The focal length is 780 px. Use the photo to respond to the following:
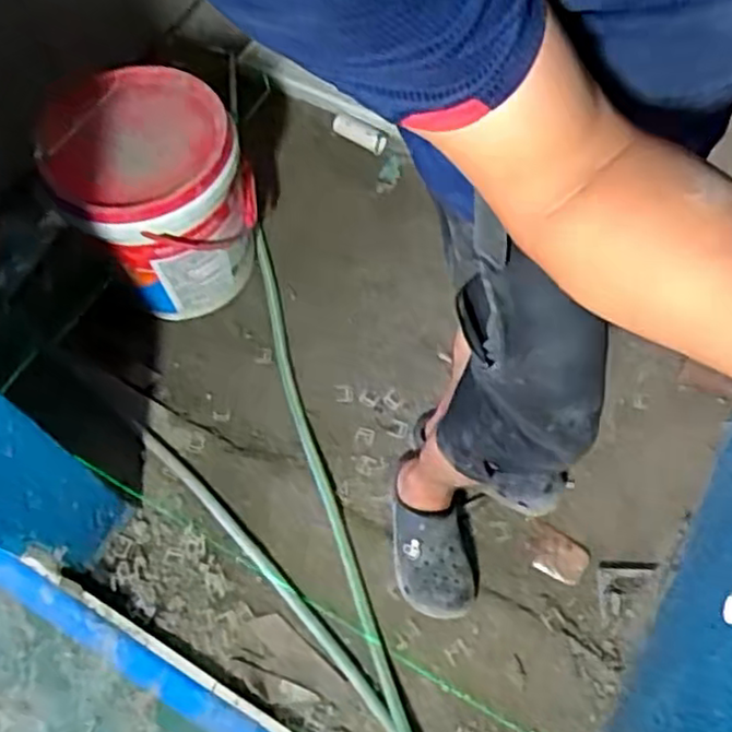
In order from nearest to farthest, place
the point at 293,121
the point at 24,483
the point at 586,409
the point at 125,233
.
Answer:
1. the point at 586,409
2. the point at 24,483
3. the point at 125,233
4. the point at 293,121

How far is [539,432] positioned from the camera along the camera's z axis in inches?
32.00

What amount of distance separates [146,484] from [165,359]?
276 mm

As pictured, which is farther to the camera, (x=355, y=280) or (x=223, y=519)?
(x=355, y=280)

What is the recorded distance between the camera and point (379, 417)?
1.395m

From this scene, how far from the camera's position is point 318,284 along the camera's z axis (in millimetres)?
1542

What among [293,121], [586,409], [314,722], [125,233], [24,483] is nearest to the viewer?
[586,409]

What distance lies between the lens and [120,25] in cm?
157.3

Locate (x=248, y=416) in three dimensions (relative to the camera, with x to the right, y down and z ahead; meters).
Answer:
(-0.212, 0.092, 1.405)

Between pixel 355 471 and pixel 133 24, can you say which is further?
pixel 133 24

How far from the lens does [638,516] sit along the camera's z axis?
126.2 centimetres

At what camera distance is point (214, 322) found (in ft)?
4.928

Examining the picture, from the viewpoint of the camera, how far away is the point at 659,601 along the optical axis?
46.55 inches

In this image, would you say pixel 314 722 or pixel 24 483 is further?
pixel 314 722

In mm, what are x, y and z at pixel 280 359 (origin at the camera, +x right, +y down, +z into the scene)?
(-162, -11, 1467)

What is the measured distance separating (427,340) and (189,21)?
1020mm

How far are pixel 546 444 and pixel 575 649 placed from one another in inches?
19.86

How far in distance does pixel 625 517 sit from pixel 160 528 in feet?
2.529

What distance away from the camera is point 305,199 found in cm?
162.7

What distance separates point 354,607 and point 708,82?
3.145ft

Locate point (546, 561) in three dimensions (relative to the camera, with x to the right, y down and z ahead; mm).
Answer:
(290, 313, 1248)

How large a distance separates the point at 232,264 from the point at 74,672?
0.735 m

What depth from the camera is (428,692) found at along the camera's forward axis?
44.81 inches
